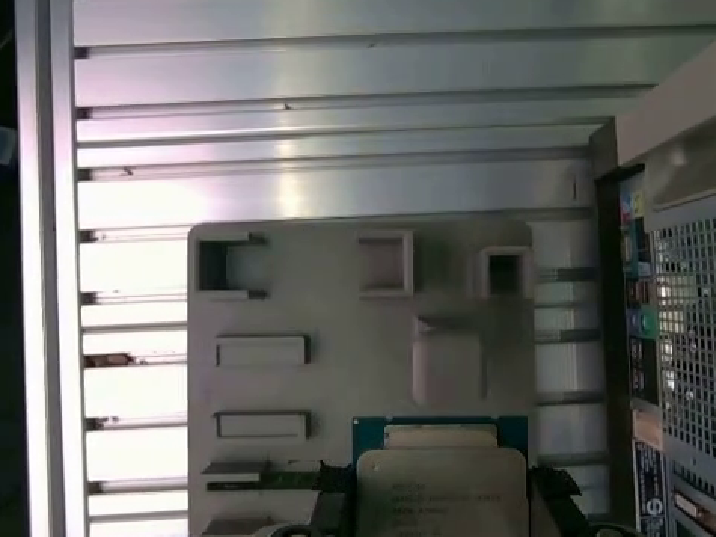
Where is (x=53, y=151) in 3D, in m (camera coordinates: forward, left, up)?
(0.400, 0.197, 0.076)

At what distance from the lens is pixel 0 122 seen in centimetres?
124.2

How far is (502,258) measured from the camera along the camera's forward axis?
0.35 meters

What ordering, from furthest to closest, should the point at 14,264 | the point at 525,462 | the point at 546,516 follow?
the point at 14,264, the point at 525,462, the point at 546,516

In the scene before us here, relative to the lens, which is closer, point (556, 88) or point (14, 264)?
point (556, 88)

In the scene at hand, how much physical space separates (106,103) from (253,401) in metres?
0.21

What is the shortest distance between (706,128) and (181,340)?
31.6 centimetres

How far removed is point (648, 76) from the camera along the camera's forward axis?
377mm

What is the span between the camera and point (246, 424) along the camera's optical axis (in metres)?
0.37

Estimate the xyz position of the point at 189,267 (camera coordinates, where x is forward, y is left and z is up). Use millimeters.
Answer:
(345, 95, 0)

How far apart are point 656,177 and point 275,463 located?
28.1cm

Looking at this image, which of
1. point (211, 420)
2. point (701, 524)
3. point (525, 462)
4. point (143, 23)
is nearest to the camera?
point (525, 462)

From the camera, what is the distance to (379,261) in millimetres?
376

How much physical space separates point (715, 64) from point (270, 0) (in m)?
0.28

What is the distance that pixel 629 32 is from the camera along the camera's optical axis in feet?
1.25

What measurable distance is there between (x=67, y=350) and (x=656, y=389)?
0.36 m

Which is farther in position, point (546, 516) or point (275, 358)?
point (275, 358)

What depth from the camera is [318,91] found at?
389 millimetres

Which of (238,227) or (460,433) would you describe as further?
(238,227)

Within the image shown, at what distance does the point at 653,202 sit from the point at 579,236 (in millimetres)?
67

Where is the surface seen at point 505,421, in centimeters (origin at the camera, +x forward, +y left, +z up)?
(16.0, -4.0, -4.2)

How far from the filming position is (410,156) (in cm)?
38.6

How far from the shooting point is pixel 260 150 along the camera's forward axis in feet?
1.28
